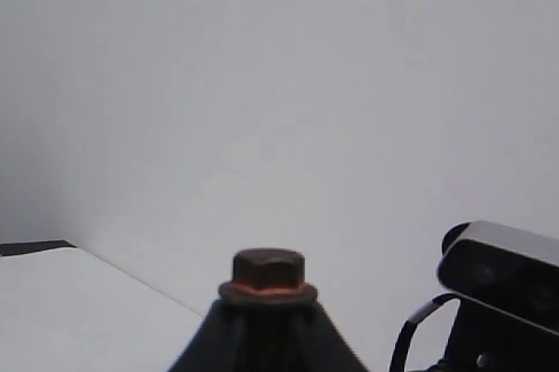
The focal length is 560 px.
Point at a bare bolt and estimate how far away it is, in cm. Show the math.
Pixel: (262, 270)
Opposite edges: (233, 270), (304, 270)
Apparent span = 304 - 233 = 71 px
Physical span: about 1.4 cm
Distance = focal length * physical span / apparent span = 560 * 1.4 / 71 = 11.0 cm
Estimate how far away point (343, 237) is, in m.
0.703
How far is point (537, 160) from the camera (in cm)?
58.7
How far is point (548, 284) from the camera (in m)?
0.185
